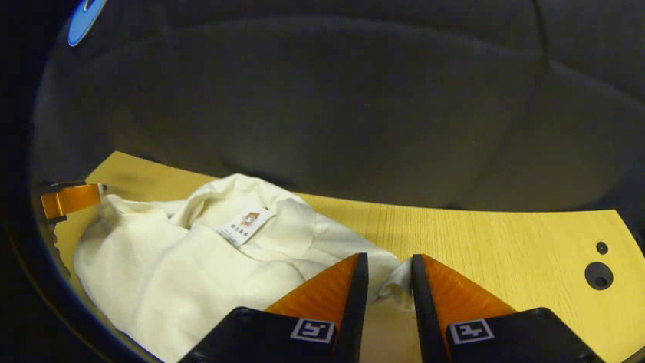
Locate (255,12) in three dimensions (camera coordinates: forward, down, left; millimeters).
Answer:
(156, -153, 70)

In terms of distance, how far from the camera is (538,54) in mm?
116

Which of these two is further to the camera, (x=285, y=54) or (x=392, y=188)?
(x=392, y=188)

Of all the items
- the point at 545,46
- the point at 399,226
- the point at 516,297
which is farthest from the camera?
the point at 399,226

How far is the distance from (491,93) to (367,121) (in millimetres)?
120

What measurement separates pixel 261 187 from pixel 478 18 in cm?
30.0

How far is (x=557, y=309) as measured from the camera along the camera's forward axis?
0.426ft

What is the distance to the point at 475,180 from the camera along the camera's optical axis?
0.817ft

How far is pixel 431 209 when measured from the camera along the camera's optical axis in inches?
11.03

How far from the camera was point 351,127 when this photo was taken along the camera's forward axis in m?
0.23

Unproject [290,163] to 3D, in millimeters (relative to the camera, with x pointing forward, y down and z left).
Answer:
(300, -25, 40)

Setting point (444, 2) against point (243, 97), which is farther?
point (243, 97)

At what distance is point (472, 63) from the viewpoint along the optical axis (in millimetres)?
147

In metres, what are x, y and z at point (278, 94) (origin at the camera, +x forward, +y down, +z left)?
(0.222, -0.092, 0.047)

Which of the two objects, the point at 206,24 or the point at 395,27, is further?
the point at 206,24

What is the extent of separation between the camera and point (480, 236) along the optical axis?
233 mm

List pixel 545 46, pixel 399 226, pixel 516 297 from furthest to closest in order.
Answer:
pixel 399 226, pixel 516 297, pixel 545 46

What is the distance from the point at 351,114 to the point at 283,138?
0.284ft

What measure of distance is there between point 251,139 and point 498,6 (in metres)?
0.29

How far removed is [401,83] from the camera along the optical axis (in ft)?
0.60

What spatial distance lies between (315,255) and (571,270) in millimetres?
298

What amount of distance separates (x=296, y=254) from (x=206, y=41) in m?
0.25

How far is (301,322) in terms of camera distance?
2.94 inches
